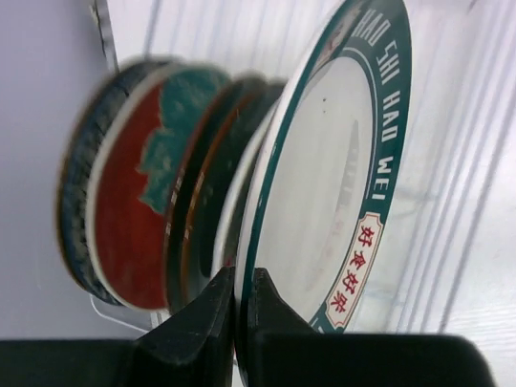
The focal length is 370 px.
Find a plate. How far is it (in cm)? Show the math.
Pixel: (135, 169)
Opposite edges: (112, 294), (177, 65)
Apparent span = √((177 − 112)² + (294 − 65)²) = 238 px
True span ≈ 17.5 cm
Depth = focal length × true span ÷ apparent span = 370 × 17.5 ÷ 238 = 27.2 cm
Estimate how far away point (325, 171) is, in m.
0.208
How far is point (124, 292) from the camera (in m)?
0.288
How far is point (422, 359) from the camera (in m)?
0.033
